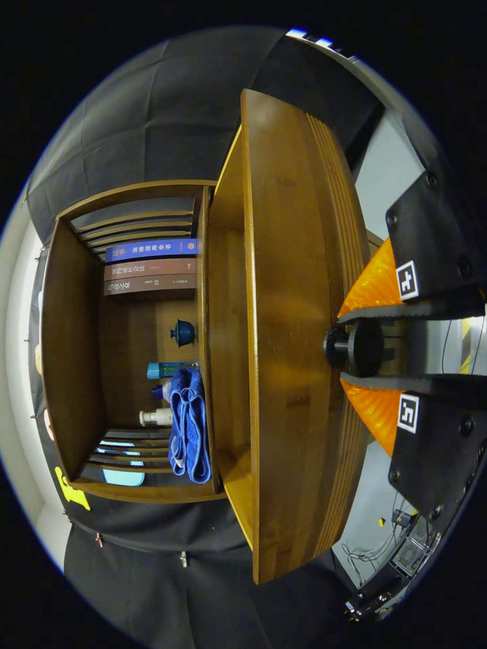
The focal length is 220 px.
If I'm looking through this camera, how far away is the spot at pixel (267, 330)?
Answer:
about 13.7 centimeters
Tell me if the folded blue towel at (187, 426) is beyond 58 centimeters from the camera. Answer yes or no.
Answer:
no
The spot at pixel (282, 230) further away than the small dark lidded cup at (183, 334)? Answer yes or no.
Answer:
no
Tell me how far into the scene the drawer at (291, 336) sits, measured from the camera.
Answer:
about 14.1 centimeters
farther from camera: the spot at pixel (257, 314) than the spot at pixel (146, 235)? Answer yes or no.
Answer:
no
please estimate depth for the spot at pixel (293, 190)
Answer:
about 15.3 centimeters
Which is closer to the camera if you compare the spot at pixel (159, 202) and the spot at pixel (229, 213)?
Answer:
the spot at pixel (229, 213)
